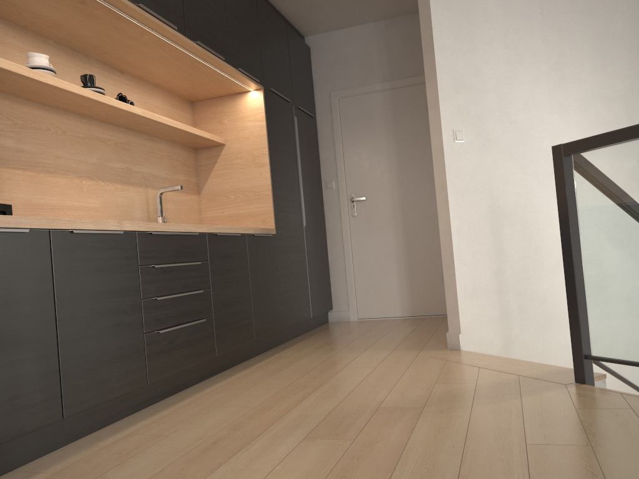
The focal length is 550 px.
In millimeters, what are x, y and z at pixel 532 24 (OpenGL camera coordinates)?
(1414, 1431, -3673)

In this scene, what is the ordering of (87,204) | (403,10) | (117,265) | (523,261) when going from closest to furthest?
(117,265) < (87,204) < (523,261) < (403,10)

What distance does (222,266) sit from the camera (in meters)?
3.22

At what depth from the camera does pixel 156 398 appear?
2604mm

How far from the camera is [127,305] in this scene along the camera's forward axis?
2.39m

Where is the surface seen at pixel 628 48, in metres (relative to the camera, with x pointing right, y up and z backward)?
(2.29, 1.42, -4.11)

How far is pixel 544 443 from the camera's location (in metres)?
1.67

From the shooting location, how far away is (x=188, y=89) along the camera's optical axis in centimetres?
391

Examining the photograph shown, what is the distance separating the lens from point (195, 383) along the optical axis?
9.60ft

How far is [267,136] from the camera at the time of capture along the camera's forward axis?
4042 mm

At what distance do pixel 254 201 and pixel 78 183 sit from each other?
1.35 m

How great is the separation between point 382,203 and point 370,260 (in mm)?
532

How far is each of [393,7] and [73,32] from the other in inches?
113

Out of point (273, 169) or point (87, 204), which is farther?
point (273, 169)

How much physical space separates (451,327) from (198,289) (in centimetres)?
150

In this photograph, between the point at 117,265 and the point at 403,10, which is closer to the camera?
the point at 117,265

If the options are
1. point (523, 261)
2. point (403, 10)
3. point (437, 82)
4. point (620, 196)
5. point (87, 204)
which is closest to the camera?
point (620, 196)

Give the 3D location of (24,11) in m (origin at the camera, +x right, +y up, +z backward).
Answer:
(-1.37, 1.06, -2.58)

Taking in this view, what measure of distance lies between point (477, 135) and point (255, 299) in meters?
1.74

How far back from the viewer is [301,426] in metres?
2.04

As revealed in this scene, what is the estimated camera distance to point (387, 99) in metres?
4.99

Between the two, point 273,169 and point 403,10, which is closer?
point 273,169

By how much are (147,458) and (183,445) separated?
14cm
